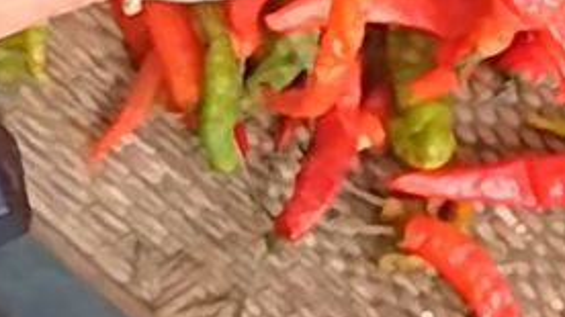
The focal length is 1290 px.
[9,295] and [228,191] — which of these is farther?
[9,295]

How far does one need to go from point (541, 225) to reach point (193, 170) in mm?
123

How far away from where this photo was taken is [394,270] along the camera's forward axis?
17.32 inches

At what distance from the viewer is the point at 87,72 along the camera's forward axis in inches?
17.22

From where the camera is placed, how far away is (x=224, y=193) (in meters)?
0.431

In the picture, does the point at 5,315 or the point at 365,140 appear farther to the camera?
the point at 5,315

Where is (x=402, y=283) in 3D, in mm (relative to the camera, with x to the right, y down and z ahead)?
(41, 42, 439)

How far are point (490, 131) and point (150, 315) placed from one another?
14.0 cm

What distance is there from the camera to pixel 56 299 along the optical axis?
766mm

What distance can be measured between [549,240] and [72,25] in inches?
7.15

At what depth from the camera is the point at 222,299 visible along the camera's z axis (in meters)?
0.407

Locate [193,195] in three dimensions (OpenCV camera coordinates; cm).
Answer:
(-2.9, 1.2, 42.6)

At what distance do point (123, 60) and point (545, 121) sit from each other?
0.493 ft

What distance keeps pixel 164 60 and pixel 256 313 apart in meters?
0.087

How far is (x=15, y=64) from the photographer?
0.418 metres

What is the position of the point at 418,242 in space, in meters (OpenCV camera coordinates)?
(0.045, 0.028, 0.430)

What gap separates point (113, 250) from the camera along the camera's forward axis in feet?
1.338

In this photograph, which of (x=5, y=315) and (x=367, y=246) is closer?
(x=367, y=246)

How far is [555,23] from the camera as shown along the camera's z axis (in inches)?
11.50

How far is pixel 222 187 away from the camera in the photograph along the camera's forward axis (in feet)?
1.419

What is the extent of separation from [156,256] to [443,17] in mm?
128
